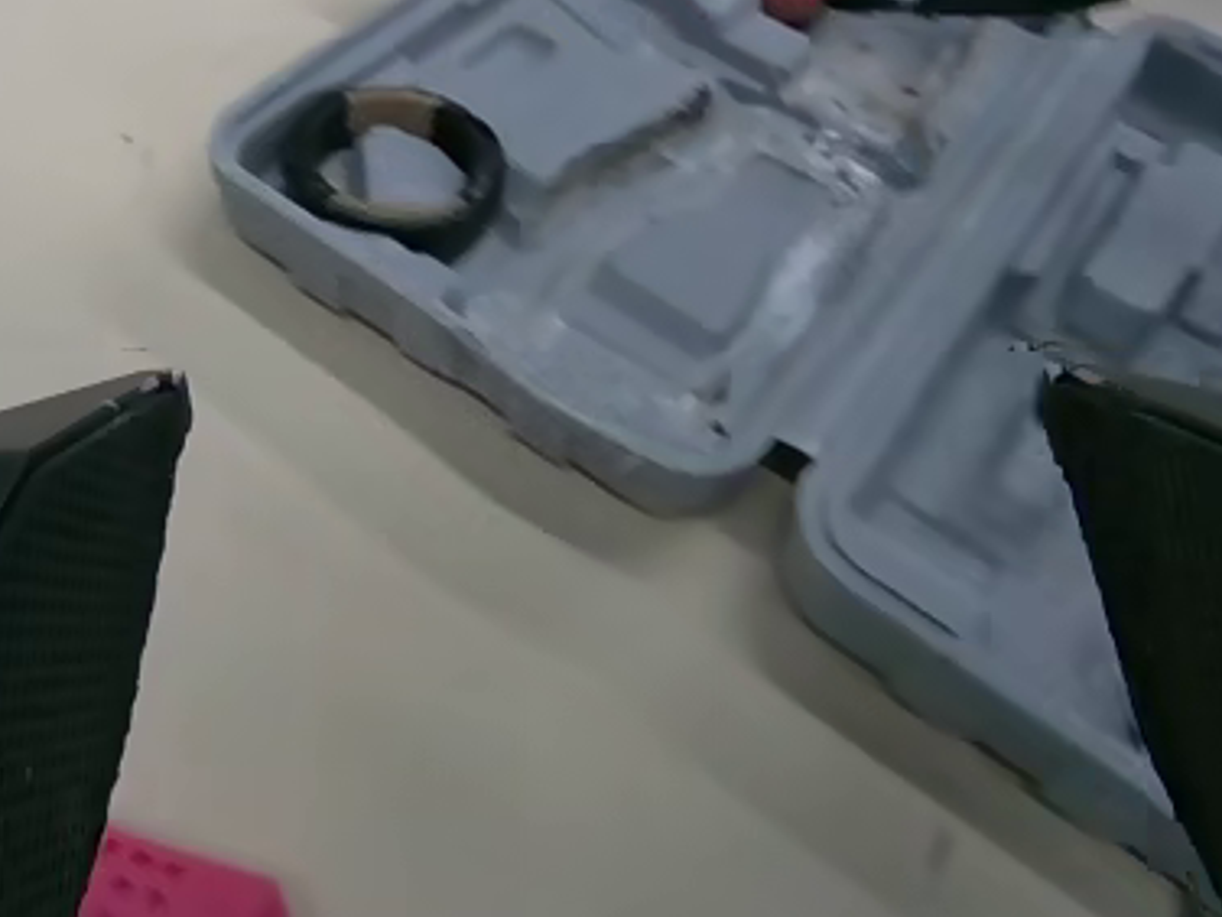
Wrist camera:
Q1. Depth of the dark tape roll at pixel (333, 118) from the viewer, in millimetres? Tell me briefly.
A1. Approximately 253 mm.

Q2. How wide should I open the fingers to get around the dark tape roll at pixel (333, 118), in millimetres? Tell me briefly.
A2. Something like 43 mm.

